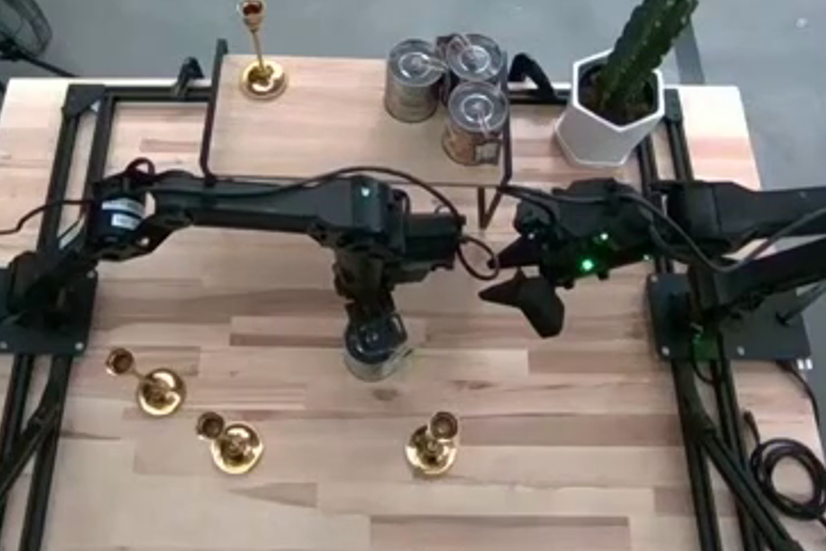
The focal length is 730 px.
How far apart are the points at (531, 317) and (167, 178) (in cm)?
39.8
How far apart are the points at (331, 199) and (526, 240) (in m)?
0.211
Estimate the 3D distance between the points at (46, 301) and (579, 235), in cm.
64.1
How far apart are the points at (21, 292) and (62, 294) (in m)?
0.048
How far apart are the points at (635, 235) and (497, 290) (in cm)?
17.2
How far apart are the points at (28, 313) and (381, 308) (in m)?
0.441
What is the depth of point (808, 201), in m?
0.695
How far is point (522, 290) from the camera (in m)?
0.763
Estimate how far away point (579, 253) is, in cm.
77.7
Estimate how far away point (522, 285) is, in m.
0.769
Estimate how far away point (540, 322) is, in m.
0.760
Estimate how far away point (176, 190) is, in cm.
69.9
